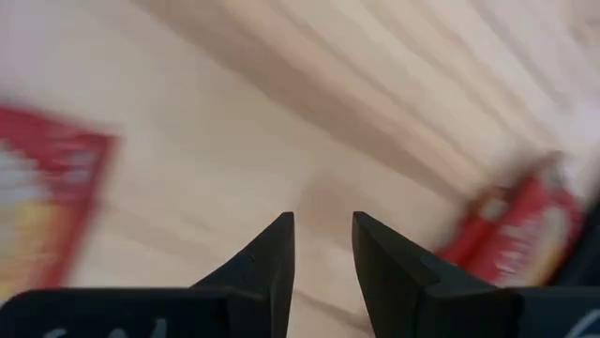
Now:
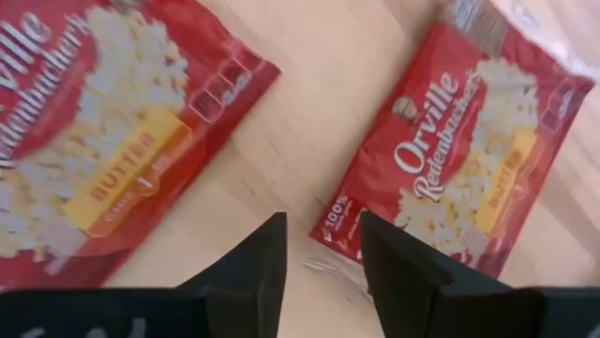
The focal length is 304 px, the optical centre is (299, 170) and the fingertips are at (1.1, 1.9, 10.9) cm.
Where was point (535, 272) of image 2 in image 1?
[390, 218]
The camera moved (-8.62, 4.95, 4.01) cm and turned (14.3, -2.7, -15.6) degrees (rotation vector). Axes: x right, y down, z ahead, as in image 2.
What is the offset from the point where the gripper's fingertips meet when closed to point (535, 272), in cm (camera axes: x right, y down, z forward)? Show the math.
Same point in image 1: (390, 218)
Lens distortion: small
With the camera's turn undone = (390, 218) rotated by (-14.3, 2.7, 15.6) degrees = (385, 329)
Disparity in x = 385 - 535 = -150 px
Pixels from centre = 385 - 299 = 86 px
Depth = (focal length * move right - pixels from centre * move ahead) / disparity = (304 * (-8.62) - 86 * 4.01) / (-150) = (-2620.48 - 344.86) / (-150) = -2965.34 / (-150) = 19.8 cm
Right of the camera ~ 15.7 cm
Down from the camera ~ 6.7 cm
Offset = (right, down, depth) - fingertips = (15.7, 6.7, 19.8) - (1.1, 1.9, 10.9) = (14.6, 4.8, 8.9) cm
Would closing now pinch that exact spot? no
